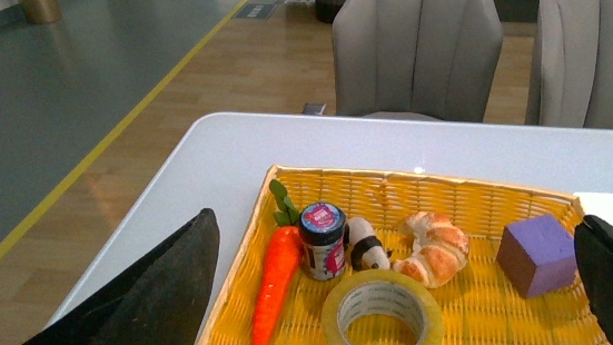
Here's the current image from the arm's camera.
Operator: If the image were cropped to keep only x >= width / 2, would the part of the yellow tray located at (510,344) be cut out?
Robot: no
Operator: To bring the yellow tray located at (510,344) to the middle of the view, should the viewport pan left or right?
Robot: right
